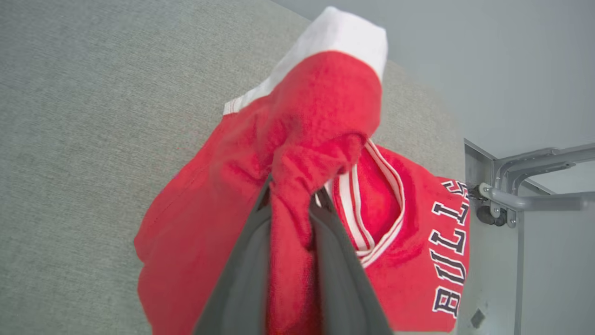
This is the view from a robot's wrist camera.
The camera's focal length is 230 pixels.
> Can you tell how far the point at x=391, y=71 is from the camera in mm?
316 mm
> How far from the camera would you say the point at x=452, y=218 is in mm?
238 mm
> Is it the point at x=514, y=205 or the point at x=102, y=58 that's farther from the camera?
the point at x=514, y=205
